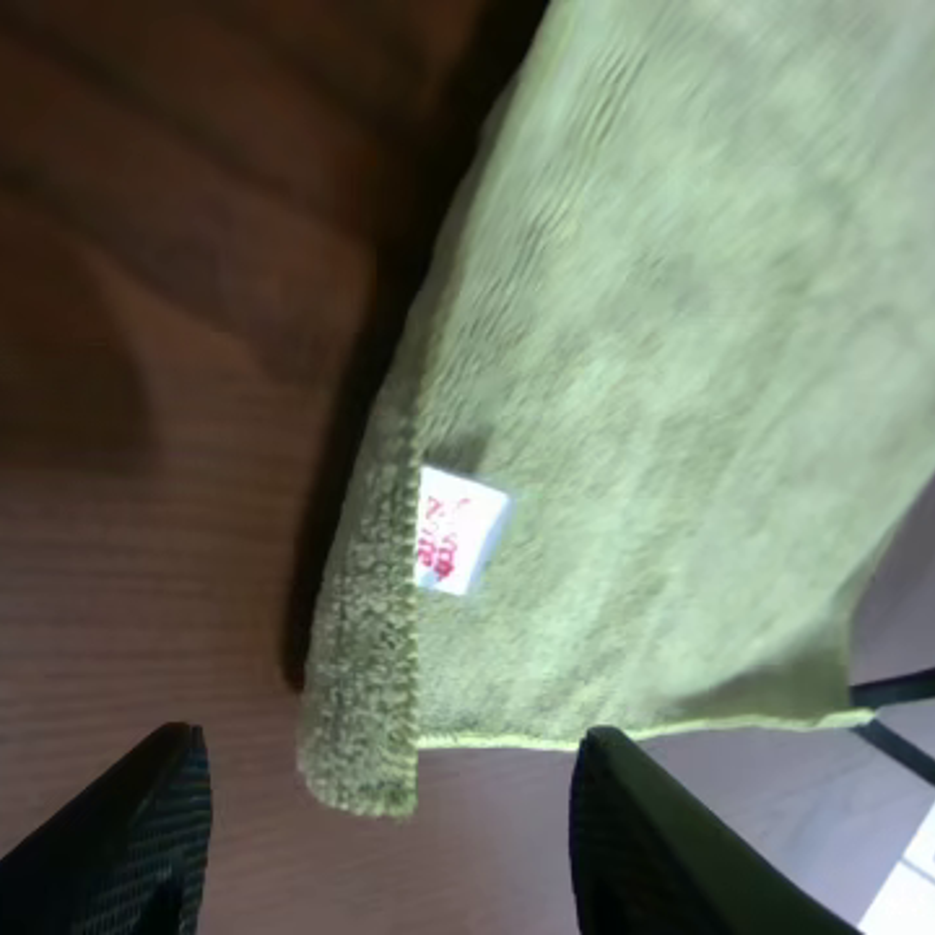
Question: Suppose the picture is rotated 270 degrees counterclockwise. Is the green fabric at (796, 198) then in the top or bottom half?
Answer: bottom

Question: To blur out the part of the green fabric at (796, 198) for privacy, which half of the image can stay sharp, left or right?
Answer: left

